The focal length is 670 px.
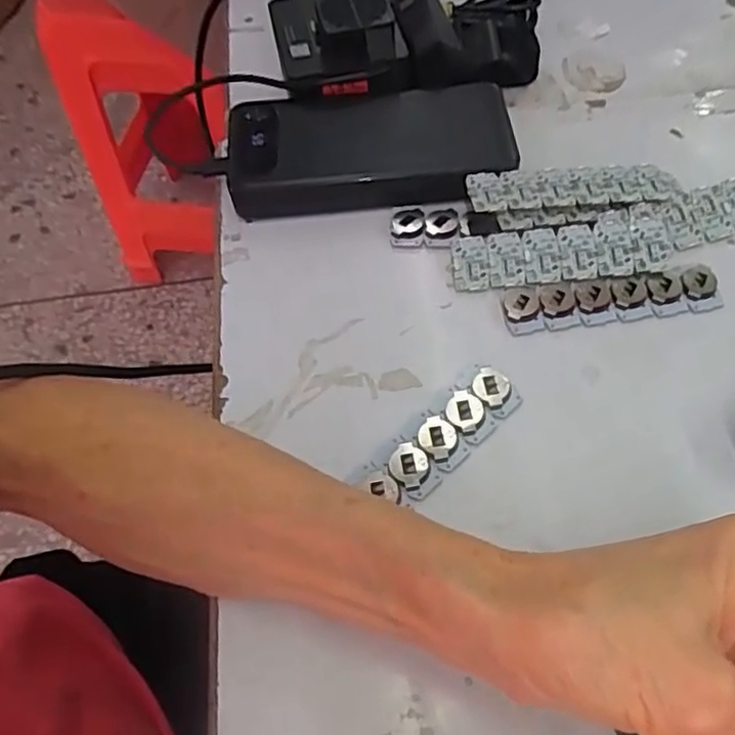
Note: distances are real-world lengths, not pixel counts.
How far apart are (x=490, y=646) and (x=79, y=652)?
28.9cm

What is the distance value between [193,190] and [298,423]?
142.6 cm

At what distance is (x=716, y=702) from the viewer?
153 mm

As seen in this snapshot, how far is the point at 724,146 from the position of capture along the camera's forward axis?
0.387 metres

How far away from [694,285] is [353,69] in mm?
223

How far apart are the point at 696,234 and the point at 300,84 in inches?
9.15

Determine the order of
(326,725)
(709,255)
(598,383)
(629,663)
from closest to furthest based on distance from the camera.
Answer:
1. (629,663)
2. (326,725)
3. (598,383)
4. (709,255)

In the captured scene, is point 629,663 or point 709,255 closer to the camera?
point 629,663

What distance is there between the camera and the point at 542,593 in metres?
0.176

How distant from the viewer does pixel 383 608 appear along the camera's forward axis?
0.205 m

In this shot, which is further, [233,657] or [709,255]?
[709,255]

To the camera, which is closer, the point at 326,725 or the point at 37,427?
the point at 326,725

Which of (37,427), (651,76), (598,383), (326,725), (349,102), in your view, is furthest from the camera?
(651,76)

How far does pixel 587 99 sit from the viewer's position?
42.2cm

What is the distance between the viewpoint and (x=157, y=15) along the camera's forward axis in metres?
1.006

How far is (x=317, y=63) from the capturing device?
403 mm

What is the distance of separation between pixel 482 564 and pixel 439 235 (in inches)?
8.22

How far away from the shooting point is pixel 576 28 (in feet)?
1.556

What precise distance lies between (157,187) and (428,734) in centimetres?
161.9

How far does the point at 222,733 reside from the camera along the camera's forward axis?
0.777ft

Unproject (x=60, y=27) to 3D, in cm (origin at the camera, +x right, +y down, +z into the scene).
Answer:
(-46.5, -51.8, 112.1)

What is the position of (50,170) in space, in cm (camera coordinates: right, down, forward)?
(-75.7, -46.7, 173.6)

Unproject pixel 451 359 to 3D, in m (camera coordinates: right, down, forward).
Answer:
(0.042, -0.002, 0.315)
